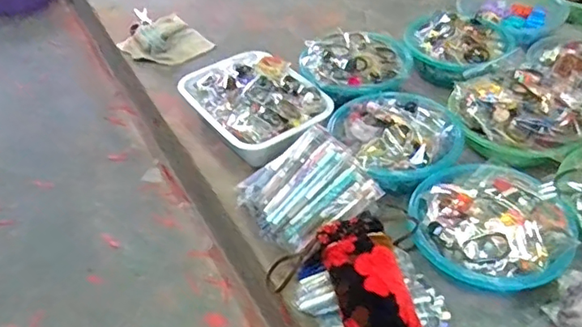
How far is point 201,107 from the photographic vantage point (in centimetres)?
106.2

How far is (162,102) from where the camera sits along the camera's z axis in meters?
1.18

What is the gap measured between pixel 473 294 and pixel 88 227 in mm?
860

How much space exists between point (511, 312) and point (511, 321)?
1.7 cm

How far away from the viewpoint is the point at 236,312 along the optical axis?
997mm

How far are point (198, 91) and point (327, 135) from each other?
1.173ft

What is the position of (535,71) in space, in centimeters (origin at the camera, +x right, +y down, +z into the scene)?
(44.2, -16.6, 100.9)

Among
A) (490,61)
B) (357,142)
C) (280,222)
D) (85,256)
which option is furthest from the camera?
(85,256)

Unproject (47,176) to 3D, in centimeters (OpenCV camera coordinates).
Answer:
(-65.2, 3.4, 149.3)

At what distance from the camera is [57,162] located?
153.2cm

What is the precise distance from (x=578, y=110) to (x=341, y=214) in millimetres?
464

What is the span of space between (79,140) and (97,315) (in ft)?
2.12

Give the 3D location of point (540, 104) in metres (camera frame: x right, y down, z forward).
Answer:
(0.421, -0.101, 0.941)

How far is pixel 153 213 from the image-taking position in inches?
49.19

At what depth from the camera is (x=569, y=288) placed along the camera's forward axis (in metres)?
0.71

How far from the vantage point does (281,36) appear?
1378 mm

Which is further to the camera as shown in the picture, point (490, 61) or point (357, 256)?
point (490, 61)

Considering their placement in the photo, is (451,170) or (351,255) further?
(451,170)

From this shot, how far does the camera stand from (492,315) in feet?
2.53

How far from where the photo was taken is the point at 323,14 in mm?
1452

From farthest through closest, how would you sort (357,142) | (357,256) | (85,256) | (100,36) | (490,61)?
1. (100,36)
2. (85,256)
3. (490,61)
4. (357,142)
5. (357,256)

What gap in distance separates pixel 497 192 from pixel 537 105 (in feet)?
0.71

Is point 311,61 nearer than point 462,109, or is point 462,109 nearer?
point 462,109
